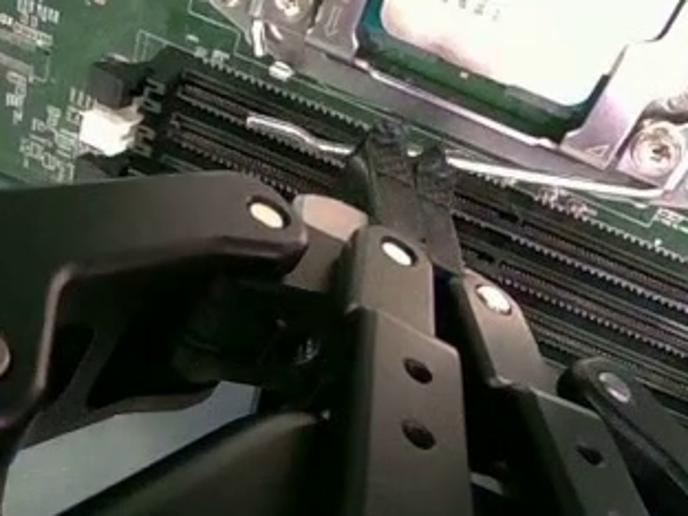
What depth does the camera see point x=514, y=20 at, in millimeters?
144
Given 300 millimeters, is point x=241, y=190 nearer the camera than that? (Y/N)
Y
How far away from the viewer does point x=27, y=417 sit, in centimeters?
7.0
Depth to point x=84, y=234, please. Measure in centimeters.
9.0
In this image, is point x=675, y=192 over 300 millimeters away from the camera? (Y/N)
N
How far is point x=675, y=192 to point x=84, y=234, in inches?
4.4
